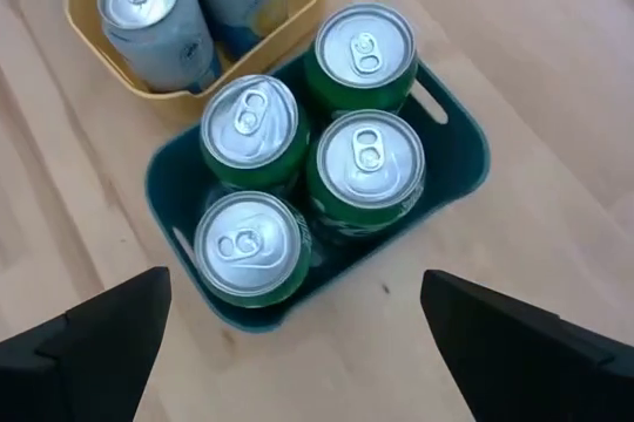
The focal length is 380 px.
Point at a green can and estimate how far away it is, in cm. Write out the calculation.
Pixel: (295, 279)
Opposite edges: (194, 249), (311, 249)
Size in pixels = 311 − 194 = 117 px
Actual size ≈ 6.1 cm
Depth = focal length × actual size ÷ size in pixels = 380 × 6.1 ÷ 117 = 19.8 cm
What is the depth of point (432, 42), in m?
0.34
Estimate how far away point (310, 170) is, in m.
0.20
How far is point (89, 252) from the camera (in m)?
0.34
